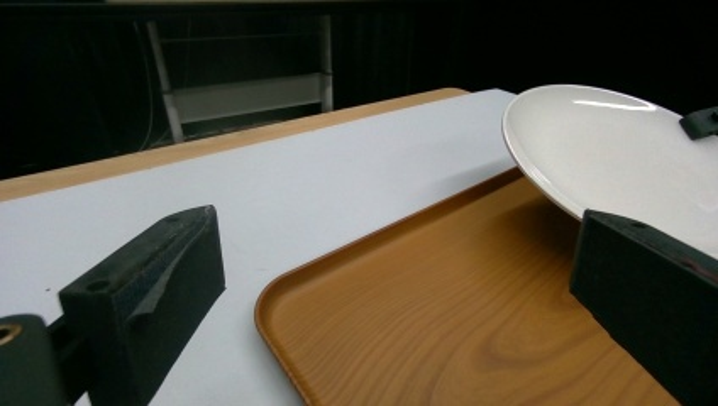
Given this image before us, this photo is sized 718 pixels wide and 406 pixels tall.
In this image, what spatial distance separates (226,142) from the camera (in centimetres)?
48.6

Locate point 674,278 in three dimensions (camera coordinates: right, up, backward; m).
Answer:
(0.058, -0.014, -0.067)

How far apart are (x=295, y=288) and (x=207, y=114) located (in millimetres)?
1539

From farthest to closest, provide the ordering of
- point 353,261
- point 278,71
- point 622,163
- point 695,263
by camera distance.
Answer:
1. point 278,71
2. point 622,163
3. point 353,261
4. point 695,263

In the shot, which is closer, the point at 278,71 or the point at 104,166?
the point at 104,166

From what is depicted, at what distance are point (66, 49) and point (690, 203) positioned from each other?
61.27 inches

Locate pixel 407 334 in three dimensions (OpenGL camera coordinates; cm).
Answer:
(2.9, -7.9, -22.2)

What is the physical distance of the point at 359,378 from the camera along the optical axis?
7.75 inches

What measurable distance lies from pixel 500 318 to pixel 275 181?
24.4 cm

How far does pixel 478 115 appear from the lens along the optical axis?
0.569 m

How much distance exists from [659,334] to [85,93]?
157.1 cm

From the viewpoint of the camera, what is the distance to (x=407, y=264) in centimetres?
27.4

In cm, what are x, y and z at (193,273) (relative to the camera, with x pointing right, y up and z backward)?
(-3.4, -1.4, -7.5)

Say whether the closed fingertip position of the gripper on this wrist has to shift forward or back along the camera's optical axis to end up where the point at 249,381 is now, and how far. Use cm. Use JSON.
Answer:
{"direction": "forward", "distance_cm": 8.2}

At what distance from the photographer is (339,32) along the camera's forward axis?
1643mm

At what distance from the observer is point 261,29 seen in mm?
1546

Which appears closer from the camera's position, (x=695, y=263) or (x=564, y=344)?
(x=695, y=263)

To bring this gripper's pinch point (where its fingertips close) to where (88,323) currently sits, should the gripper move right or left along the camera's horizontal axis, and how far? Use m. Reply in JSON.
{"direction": "left", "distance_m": 0.050}

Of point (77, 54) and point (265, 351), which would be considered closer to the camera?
point (265, 351)

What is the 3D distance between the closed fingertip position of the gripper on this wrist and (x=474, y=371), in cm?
13.5

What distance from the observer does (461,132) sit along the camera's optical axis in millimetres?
502

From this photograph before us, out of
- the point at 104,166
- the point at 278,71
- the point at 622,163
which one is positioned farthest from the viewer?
the point at 278,71

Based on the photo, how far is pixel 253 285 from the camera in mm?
254

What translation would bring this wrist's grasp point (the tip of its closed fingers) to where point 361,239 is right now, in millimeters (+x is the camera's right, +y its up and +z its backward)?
(-8, -20, -167)

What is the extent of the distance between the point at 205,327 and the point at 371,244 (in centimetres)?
12.8

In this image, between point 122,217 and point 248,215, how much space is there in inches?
4.20

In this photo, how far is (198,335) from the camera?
218 mm
